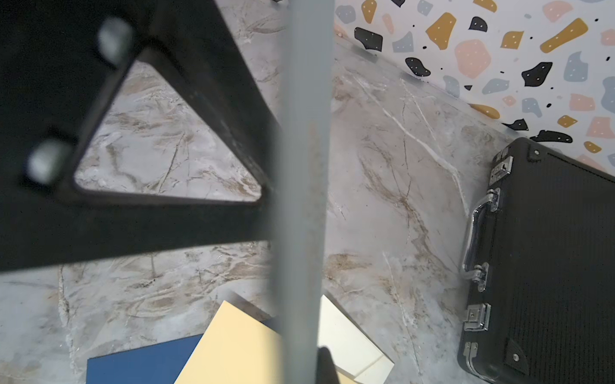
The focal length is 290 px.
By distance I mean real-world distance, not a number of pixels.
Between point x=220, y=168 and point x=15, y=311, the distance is two hundred sixty-four millimetres.
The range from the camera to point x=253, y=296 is three hundred forty-seven millimetres.
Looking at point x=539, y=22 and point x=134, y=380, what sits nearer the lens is point x=134, y=380.
